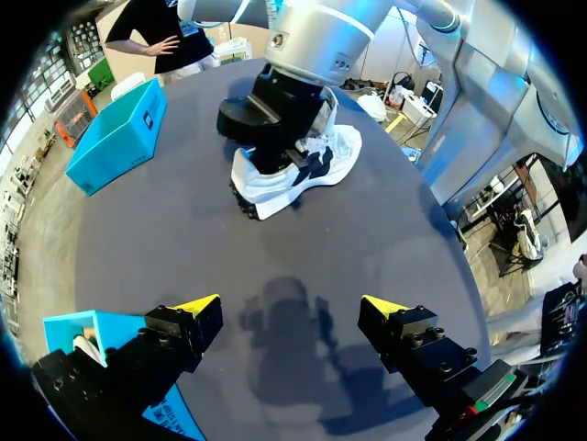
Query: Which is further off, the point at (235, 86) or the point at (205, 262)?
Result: The point at (235, 86) is farther.
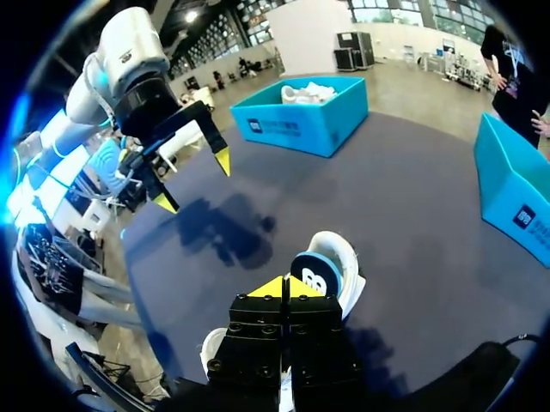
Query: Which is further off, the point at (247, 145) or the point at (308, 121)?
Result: The point at (247, 145) is farther.
